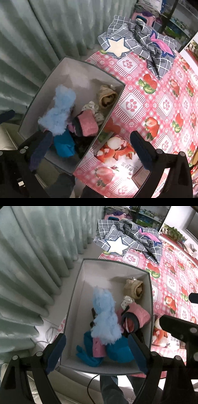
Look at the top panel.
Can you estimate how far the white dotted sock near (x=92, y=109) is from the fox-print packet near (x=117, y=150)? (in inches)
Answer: 5.4 in.
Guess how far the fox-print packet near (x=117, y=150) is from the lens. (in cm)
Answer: 22.6 cm.
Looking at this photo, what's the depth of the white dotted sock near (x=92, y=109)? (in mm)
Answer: 260 mm.
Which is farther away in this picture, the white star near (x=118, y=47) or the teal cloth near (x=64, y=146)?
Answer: The white star.
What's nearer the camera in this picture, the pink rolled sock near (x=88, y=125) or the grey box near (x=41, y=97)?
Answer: The pink rolled sock.
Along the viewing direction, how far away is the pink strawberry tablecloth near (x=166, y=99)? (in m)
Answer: 0.339 m.
